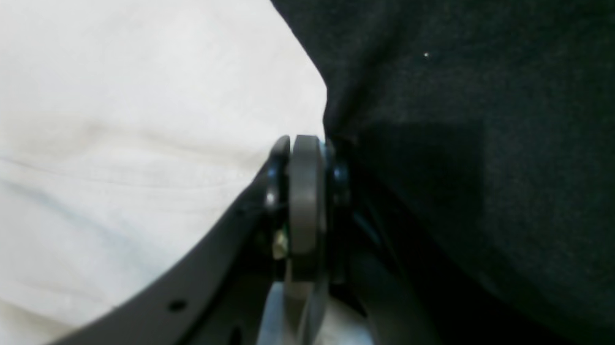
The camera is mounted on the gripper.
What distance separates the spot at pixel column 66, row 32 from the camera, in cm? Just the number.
12.9
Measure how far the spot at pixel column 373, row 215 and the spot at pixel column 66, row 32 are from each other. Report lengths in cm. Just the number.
13.2
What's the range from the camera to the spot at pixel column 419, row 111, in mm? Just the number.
112
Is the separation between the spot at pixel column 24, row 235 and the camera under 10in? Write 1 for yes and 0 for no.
1
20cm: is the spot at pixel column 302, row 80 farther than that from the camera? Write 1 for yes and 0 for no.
0
